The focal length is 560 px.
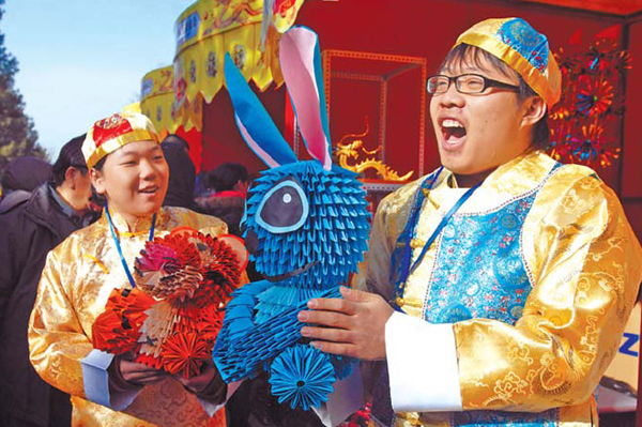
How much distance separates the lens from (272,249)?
1.21m

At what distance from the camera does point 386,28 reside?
495cm

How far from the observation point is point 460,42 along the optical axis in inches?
54.4

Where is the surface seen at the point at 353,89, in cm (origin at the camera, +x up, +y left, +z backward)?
(114, -30, -518)

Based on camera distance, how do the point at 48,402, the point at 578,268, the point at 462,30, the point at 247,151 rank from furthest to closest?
the point at 247,151 → the point at 462,30 → the point at 48,402 → the point at 578,268

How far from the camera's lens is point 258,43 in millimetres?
4590

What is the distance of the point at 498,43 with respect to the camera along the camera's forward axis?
1.30m

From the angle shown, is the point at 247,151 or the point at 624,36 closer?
the point at 624,36

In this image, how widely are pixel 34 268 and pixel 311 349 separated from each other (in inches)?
93.5

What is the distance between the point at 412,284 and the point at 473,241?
0.62ft

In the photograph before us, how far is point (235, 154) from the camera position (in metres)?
7.25

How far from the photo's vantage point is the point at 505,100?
1302 mm

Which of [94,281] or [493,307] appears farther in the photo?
[94,281]

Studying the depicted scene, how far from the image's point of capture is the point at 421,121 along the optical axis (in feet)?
15.7

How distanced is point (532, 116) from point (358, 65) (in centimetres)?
362

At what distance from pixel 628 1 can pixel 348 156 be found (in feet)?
9.31

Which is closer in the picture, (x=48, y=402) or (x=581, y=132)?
(x=48, y=402)

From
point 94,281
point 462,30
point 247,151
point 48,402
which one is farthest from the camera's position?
point 247,151

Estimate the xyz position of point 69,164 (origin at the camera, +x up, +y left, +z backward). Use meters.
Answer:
(0.27, 1.41, -3.15)

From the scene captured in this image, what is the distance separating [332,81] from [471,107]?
3.95m

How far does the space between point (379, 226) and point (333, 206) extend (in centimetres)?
43

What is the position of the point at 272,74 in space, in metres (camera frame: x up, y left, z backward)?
(0.99, 0.35, -4.01)

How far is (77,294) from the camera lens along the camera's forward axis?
1.96 metres
